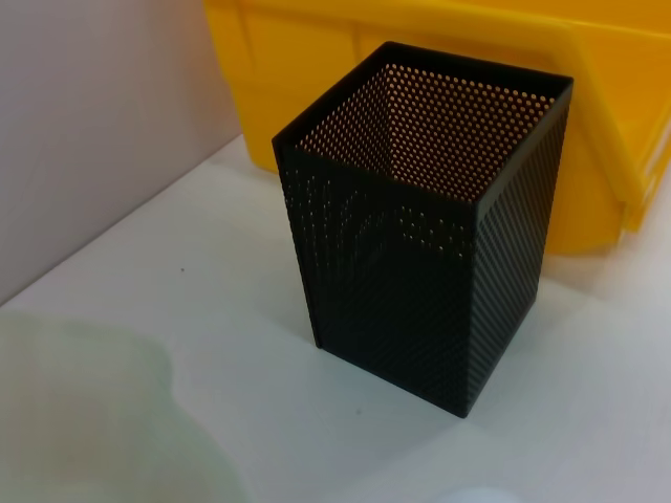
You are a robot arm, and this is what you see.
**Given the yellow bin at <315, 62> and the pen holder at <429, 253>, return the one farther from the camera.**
the yellow bin

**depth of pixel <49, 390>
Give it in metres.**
~0.287 m

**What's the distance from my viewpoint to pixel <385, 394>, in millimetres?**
~270 mm

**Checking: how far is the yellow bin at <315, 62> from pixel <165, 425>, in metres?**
~0.176 m

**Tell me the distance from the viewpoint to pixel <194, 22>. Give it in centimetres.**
~34.7 cm

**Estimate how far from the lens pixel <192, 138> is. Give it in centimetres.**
~38.3 cm

